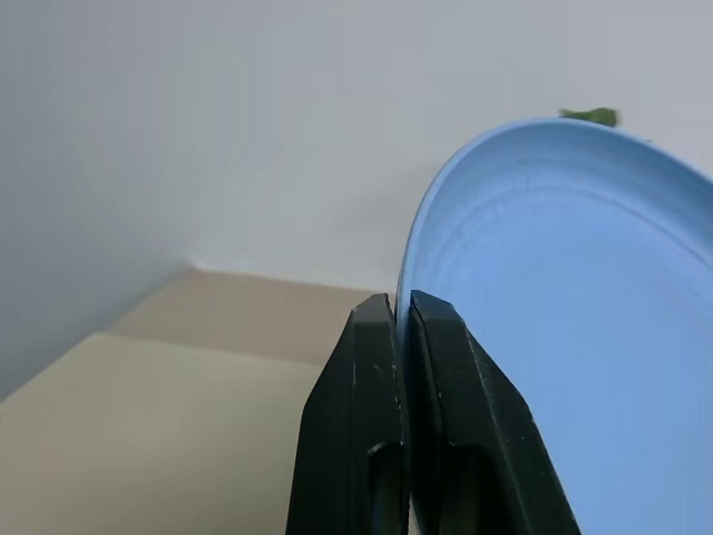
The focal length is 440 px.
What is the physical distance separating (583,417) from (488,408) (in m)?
0.08

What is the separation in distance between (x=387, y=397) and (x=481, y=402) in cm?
1.4

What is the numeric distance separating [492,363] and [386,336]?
18 mm

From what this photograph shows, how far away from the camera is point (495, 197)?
0.487 feet

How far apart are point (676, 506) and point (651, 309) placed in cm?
7.2

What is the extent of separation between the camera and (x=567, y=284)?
0.493ft

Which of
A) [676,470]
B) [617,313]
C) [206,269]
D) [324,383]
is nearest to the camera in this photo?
[324,383]

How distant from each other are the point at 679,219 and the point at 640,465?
0.11 meters

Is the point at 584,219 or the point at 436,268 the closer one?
the point at 436,268

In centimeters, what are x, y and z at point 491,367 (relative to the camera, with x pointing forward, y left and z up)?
(7.1, -2.2, -1.6)

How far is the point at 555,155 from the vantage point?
0.16 m

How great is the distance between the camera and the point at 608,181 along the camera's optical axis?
173 millimetres

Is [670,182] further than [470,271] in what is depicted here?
Yes

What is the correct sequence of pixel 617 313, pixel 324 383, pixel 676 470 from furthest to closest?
pixel 617 313 > pixel 676 470 > pixel 324 383

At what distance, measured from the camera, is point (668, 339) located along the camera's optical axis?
15.8 cm

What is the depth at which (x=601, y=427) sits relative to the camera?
0.12m

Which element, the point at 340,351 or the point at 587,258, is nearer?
the point at 340,351

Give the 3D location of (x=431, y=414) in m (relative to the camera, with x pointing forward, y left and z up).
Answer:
(0.065, -0.011, -0.022)

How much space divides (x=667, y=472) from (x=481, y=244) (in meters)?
0.08

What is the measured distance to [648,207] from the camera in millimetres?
178

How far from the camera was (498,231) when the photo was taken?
0.15m

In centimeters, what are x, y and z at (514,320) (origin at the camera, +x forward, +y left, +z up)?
(13.4, -4.8, -1.6)

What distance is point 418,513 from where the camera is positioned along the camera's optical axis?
0.07 m
